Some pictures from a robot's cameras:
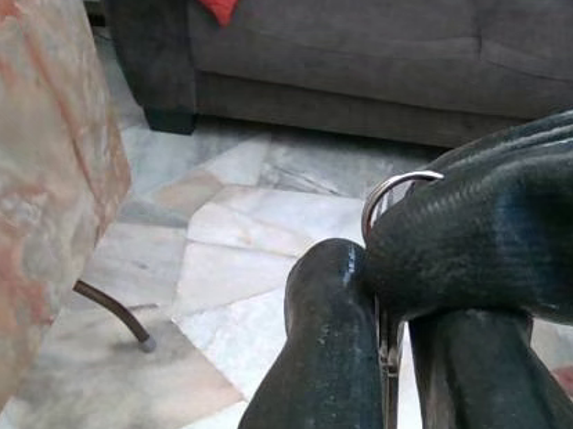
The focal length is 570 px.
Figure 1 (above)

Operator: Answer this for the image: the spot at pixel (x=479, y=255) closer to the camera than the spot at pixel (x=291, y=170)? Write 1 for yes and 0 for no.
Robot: 1
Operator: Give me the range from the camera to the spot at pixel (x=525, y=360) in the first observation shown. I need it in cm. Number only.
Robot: 6
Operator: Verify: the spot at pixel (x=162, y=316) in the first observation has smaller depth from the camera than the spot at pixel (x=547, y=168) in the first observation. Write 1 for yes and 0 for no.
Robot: 0
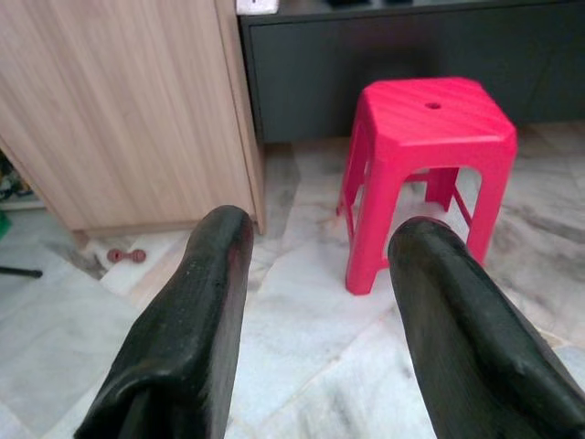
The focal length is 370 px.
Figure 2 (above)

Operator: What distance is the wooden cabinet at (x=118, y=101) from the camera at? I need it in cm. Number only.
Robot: 80
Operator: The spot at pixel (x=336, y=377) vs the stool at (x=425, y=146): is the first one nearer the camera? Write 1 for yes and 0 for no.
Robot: 0
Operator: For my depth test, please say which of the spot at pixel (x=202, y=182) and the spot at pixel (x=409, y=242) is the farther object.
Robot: spot at pixel (x=202, y=182)
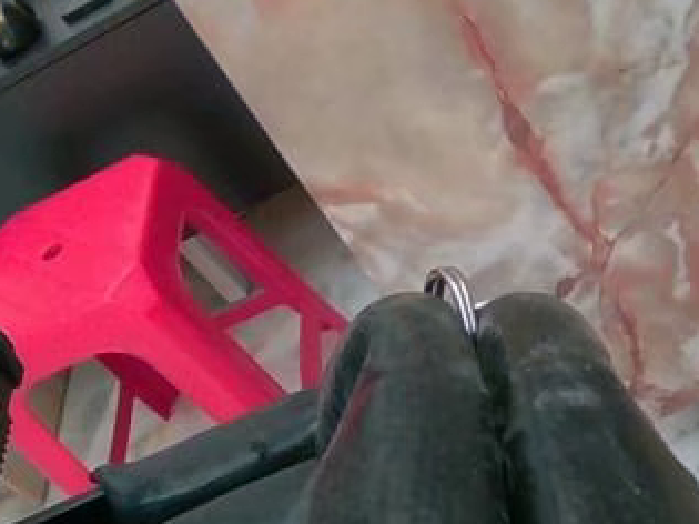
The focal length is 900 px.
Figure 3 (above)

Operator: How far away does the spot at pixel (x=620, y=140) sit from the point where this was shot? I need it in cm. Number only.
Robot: 59
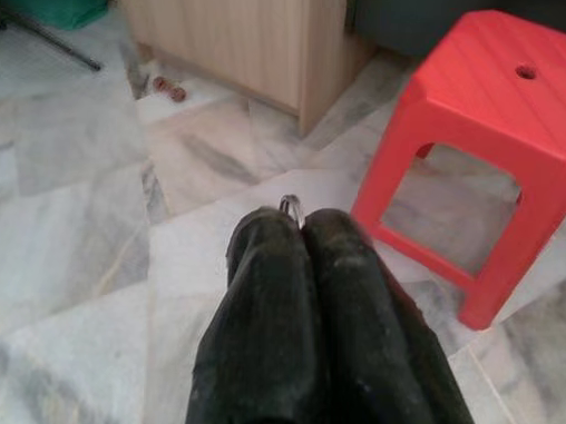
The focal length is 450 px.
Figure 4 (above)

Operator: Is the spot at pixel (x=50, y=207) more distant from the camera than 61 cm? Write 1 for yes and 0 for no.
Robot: 1
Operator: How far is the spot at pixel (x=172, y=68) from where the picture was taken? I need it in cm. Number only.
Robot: 132
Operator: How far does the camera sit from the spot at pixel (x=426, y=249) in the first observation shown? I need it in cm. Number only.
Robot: 7
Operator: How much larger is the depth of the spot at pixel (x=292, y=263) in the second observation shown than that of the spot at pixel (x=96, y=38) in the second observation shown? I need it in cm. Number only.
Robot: 33
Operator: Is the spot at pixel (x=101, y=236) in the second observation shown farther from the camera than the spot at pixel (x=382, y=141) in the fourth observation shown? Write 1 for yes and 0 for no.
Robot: 1
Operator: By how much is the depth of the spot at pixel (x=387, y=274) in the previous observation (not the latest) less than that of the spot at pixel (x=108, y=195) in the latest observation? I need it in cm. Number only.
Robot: 43
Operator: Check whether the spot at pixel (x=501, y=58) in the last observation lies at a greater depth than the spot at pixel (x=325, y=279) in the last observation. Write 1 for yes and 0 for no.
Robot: 1
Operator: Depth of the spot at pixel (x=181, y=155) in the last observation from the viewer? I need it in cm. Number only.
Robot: 113
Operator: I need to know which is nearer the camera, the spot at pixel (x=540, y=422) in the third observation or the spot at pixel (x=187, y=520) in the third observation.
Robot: spot at pixel (x=540, y=422) in the third observation
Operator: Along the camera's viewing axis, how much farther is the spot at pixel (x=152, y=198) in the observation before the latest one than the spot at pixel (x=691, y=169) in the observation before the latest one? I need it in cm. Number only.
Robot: 43
